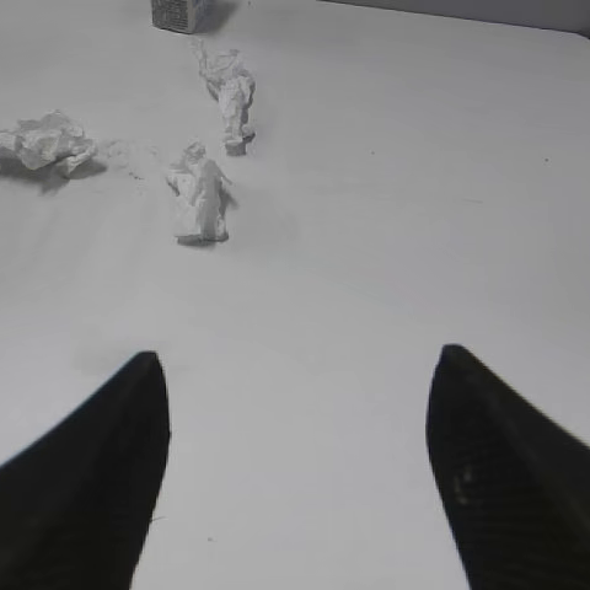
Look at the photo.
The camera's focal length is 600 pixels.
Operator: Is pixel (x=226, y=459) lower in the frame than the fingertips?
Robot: Yes.
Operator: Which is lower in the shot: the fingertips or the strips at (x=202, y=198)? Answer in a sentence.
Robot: The fingertips are lower in the shot.
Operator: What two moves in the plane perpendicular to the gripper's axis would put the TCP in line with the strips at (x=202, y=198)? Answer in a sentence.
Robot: Shift 6.2 cm to the left and 4.8 cm down.
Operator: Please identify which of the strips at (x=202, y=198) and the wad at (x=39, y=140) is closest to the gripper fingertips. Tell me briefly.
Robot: The strips.
